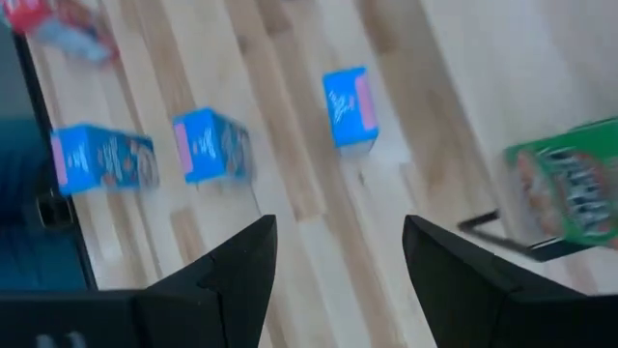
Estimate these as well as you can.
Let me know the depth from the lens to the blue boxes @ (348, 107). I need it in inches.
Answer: 12.1
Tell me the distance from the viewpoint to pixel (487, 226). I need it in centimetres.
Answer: 39.8
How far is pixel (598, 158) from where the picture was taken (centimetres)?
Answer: 17.1
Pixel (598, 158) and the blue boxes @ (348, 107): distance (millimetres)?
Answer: 192
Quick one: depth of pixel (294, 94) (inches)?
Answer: 17.2
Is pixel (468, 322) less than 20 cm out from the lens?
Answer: Yes.
